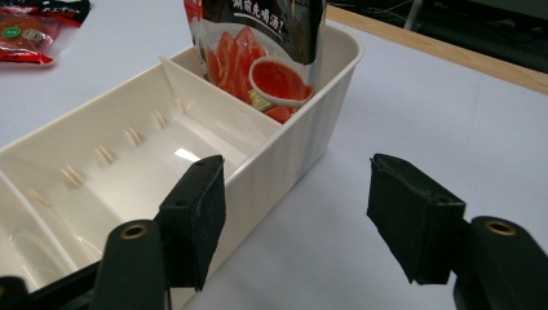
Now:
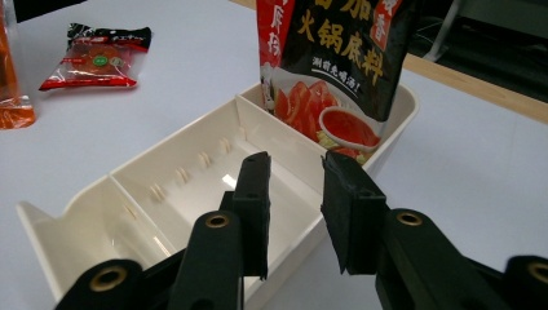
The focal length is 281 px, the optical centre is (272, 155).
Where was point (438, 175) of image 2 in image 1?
[398, 140]
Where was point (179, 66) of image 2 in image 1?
[115, 39]
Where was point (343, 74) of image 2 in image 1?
[265, 13]
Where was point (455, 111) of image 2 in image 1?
[417, 73]
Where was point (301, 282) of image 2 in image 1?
[240, 267]
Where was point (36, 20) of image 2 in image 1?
out of view
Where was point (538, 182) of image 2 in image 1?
[502, 142]
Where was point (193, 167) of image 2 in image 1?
[119, 146]
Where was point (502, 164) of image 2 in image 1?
[465, 125]
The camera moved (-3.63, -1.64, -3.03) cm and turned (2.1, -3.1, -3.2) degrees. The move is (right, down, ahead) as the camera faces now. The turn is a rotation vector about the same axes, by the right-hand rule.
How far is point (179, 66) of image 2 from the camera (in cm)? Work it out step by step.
Match in image 1: (115, 39)
Lens distortion: small
Corrected for the turn = (115, 39) rotated by (-2.1, 3.1, 3.2) degrees = (143, 46)
Parallax in x = 143 - 179 = -36 px
Pixels from centre = 143 - 272 = -129 px
Depth = (focal length * move right - pixels from centre * move ahead) / parallax = (281 * (-3.63) - (-129) * (-3.03)) / (-36) = (-1020.03 - 390.87) / (-36) = -1410.9 / (-36) = 39.2 cm
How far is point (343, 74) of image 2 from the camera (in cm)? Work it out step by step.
Match in image 1: (265, 13)
Lens distortion: small
Corrected for the turn = (265, 13) rotated by (-2.1, 3.1, 3.2) degrees = (288, 26)
Parallax in x = 288 - 343 = -55 px
Pixels from centre = 288 - 272 = 16 px
Depth = (focal length * move right - pixels from centre * move ahead) / parallax = (281 * (-3.63) - 16 * (-3.03)) / (-55) = (-1020.03 - (-48.48)) / (-55) = -971.55 / (-55) = 17.7 cm
